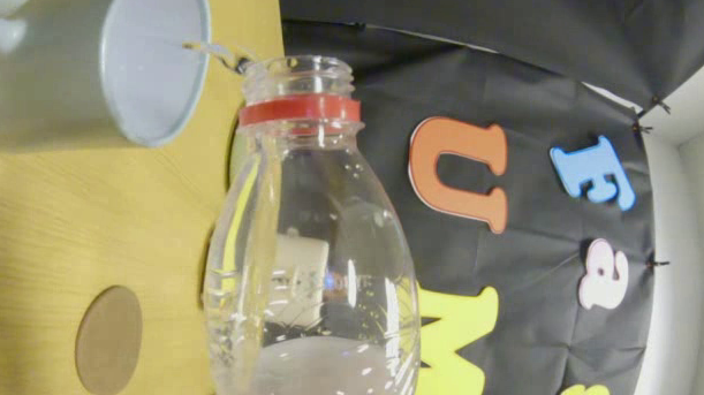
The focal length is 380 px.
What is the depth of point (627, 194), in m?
1.015
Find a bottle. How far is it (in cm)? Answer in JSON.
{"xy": [312, 286], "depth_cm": 9.1}
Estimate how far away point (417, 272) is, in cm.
85.7
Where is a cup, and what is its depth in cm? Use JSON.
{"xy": [69, 60], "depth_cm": 7.7}
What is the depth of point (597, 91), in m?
1.006
